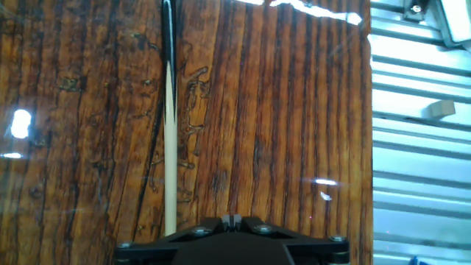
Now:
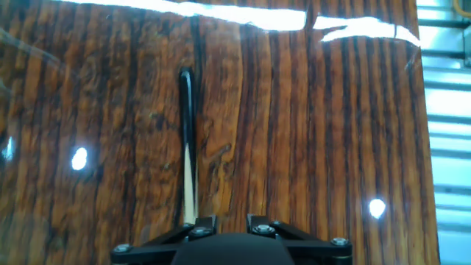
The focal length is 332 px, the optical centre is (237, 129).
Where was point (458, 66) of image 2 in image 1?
[399, 18]
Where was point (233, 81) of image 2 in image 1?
[211, 12]
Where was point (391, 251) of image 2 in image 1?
[335, 161]
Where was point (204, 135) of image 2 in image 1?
[184, 57]
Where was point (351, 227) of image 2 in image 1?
[305, 141]
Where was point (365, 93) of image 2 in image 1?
[323, 33]
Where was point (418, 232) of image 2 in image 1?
[357, 147]
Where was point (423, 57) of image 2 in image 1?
[371, 8]
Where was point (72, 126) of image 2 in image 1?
[55, 39]
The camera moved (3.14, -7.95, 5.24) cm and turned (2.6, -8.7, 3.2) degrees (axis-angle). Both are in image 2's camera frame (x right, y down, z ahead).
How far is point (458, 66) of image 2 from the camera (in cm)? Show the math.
In image 1: (399, 18)
Lens distortion: small
With the camera's turn undone = (399, 18) rotated by (-2.6, 8.7, -3.2) degrees = (457, 14)
Parallax in y = 14 - 66 = -52 px
Pixels from centre = 14 - 129 = -115 px
Depth = (focal length · move down - pixels from centre · move ahead) / parallax = (332 · (-7.95) - (-115) · 5.24) / (-52) = (-2639.4 - (-602.6)) / (-52) = -2036.8 / (-52) = 39.2 cm
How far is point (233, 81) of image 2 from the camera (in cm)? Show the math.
In image 1: (211, 12)
Lens distortion: small
With the camera's turn undone = (211, 12) rotated by (-2.6, 8.7, -3.2) degrees = (256, 29)
Parallax in y = 29 - 81 = -52 px
Pixels from centre = 29 - 129 = -100 px
Depth = (focal length · move down - pixels from centre · move ahead) / parallax = (332 · (-7.95) - (-100) · 5.24) / (-52) = (-2639.4 - (-524)) / (-52) = -2115.4 / (-52) = 40.7 cm
